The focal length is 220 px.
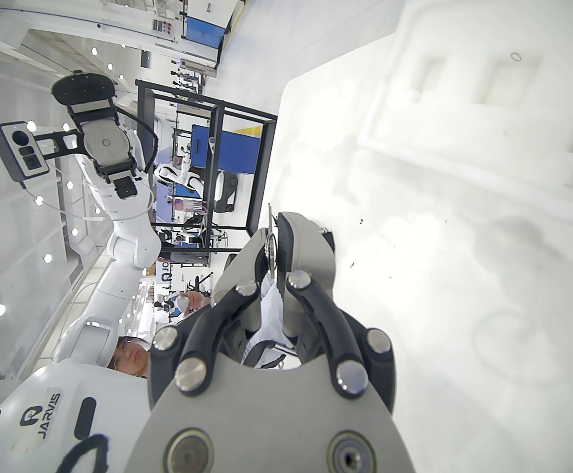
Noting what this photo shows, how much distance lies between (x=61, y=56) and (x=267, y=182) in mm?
5877

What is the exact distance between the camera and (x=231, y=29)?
3.94m

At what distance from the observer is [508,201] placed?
20.3 cm

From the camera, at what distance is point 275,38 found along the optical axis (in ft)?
7.22

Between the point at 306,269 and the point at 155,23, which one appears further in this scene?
the point at 155,23

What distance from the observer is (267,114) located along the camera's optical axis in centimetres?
103.7

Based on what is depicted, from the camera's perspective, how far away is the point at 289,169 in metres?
0.62

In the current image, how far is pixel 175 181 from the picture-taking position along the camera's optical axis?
9.156 feet

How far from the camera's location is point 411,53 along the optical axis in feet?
0.87

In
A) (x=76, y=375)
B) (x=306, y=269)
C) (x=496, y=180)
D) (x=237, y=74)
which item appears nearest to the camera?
(x=306, y=269)

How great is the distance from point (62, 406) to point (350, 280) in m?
0.52

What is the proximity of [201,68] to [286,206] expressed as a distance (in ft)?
18.60

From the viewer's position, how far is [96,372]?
0.39 metres

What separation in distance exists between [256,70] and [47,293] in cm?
546.2

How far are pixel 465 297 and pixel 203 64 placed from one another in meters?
5.95

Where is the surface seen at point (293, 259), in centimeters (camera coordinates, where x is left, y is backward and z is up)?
(-0.6, -9.7, -1.4)

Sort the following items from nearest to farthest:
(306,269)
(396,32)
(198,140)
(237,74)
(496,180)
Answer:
(306,269)
(496,180)
(396,32)
(198,140)
(237,74)

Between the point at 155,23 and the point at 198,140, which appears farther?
the point at 155,23

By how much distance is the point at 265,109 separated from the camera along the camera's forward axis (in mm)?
2346

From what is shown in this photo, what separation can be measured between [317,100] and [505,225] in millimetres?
454

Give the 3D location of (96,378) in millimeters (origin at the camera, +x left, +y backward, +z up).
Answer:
(344, -373, -280)

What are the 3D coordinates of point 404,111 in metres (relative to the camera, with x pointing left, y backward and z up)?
(-0.166, -0.277, 0.157)

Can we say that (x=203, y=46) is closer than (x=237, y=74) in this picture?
No
